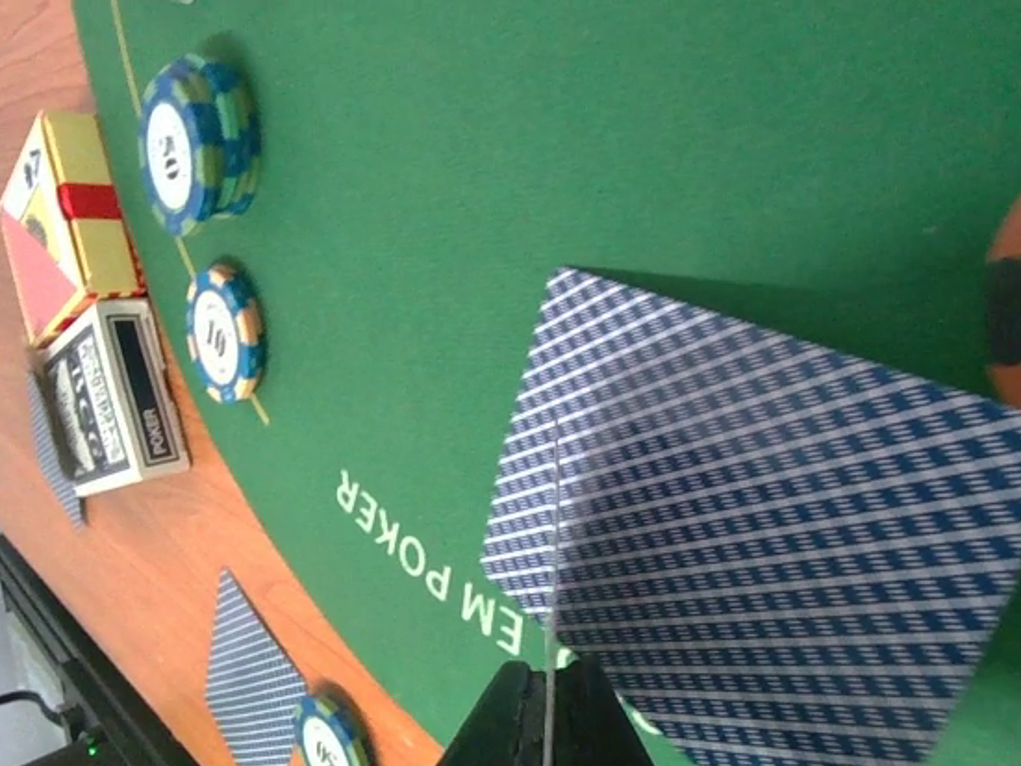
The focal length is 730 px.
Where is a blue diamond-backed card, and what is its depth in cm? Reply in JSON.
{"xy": [801, 523], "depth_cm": 10.5}
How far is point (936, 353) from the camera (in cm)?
9.1
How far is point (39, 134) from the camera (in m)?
0.249
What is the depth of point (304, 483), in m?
0.209
